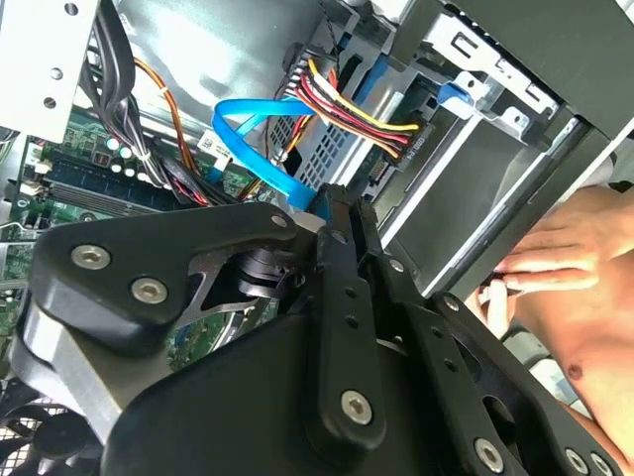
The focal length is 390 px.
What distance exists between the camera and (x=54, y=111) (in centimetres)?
12.7

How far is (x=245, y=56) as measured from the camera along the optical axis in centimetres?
28.3

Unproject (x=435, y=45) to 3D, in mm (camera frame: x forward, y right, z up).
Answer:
(143, 44, 70)

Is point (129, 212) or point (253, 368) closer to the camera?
point (253, 368)

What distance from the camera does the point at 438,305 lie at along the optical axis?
115 millimetres

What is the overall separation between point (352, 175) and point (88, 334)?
0.479ft

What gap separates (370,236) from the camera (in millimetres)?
139

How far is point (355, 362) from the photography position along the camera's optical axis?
71 mm

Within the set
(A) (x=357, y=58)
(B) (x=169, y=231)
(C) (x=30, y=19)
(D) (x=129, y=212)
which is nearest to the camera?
(B) (x=169, y=231)

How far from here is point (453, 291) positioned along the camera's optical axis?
22.6cm

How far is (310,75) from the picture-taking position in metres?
0.17

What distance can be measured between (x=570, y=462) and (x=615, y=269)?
0.73 meters

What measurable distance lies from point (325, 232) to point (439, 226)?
145mm

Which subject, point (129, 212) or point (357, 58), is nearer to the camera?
point (357, 58)

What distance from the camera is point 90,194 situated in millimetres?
270

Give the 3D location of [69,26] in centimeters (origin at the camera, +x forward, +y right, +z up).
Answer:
(11.6, -7.3, 6.2)

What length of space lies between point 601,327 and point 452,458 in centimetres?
75.6

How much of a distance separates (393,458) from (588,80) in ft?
0.59

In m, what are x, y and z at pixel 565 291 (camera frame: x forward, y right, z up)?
(0.697, 0.447, -0.098)

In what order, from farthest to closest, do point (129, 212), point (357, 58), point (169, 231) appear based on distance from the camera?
point (129, 212) → point (357, 58) → point (169, 231)

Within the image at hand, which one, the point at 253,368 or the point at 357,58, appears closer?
the point at 253,368

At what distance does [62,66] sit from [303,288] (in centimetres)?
10.2

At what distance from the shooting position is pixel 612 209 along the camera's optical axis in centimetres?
47.7
